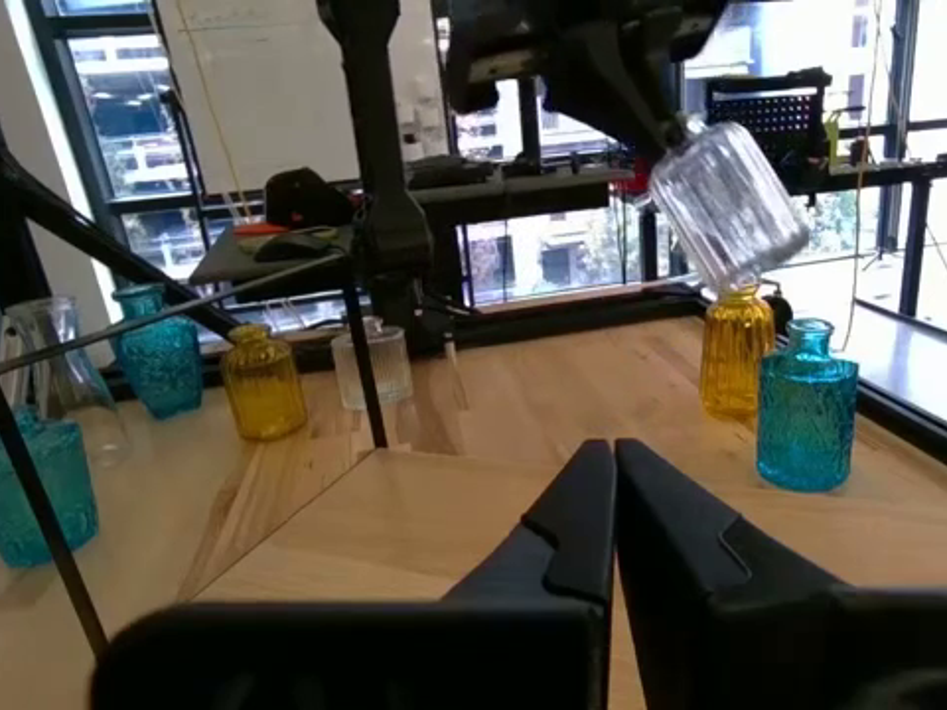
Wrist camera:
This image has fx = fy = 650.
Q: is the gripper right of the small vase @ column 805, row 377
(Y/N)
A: N
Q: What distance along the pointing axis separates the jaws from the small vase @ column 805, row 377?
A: About 0.291 meters
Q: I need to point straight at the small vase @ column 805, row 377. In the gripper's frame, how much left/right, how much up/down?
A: Right by 0.153 meters; down by 0.104 meters
